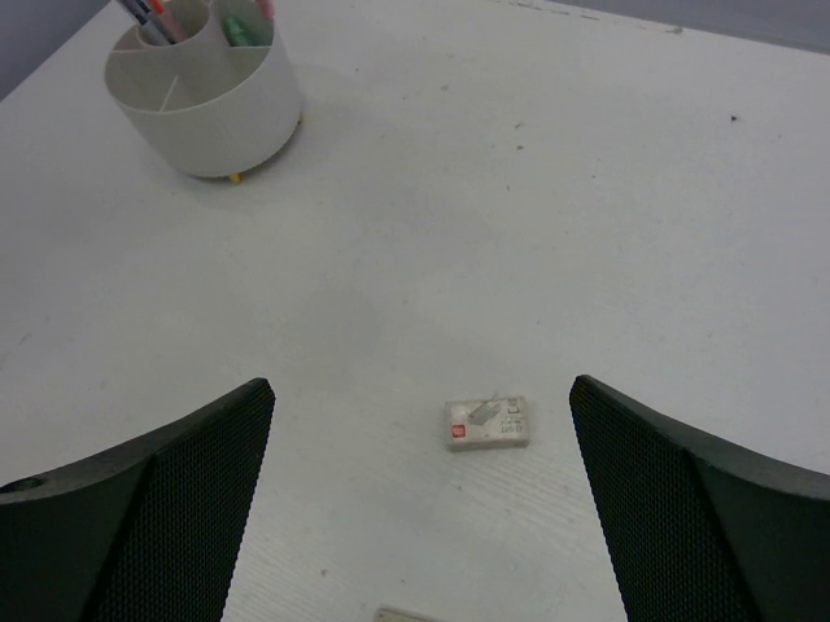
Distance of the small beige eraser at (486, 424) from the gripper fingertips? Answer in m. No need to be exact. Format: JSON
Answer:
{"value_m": 0.20}
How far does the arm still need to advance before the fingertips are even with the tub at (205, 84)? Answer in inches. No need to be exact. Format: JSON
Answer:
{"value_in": 13}
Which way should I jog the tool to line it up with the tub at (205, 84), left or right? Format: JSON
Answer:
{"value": "left"}
